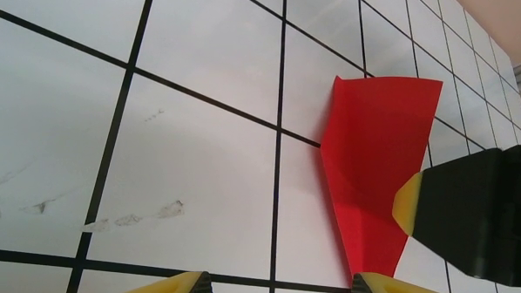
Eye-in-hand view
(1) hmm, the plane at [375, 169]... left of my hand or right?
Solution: Easy: right.
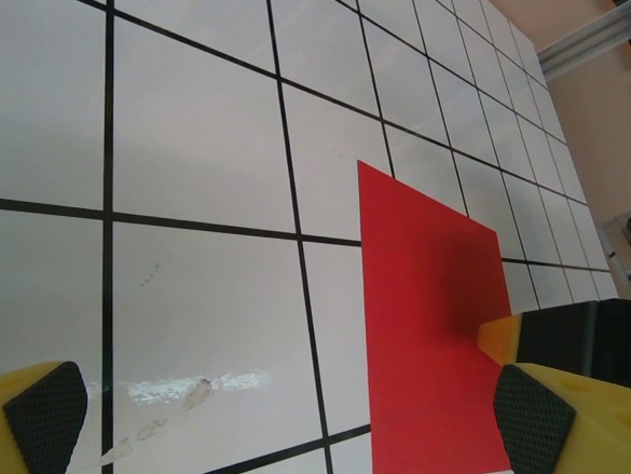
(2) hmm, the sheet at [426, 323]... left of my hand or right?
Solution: Easy: right.
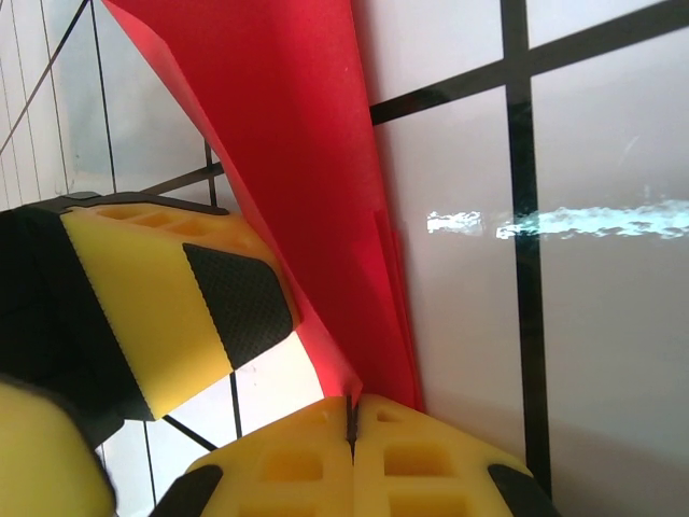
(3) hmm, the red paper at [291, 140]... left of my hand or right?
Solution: Easy: left.
